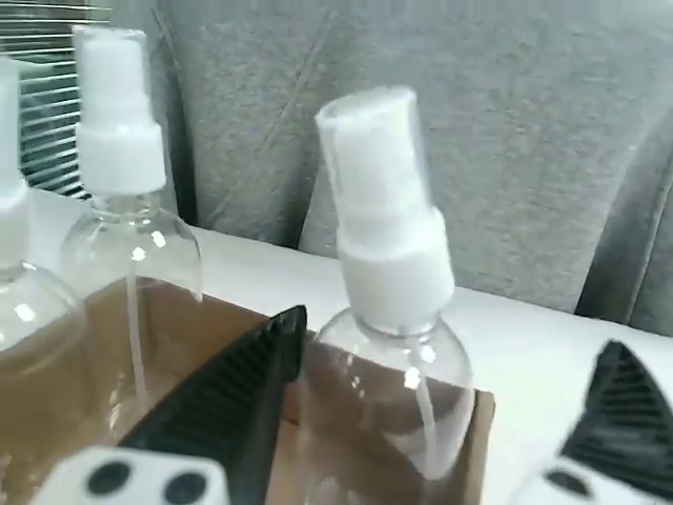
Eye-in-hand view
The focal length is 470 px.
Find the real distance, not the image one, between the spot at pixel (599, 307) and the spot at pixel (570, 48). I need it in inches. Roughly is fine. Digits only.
6
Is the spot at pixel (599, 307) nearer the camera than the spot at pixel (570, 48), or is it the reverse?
spot at pixel (570, 48)
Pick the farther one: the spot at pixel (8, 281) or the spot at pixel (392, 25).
spot at pixel (392, 25)
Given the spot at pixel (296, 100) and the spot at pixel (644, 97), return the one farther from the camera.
spot at pixel (296, 100)
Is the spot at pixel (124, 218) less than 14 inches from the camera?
Yes.
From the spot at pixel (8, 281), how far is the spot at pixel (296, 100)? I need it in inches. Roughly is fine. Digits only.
9
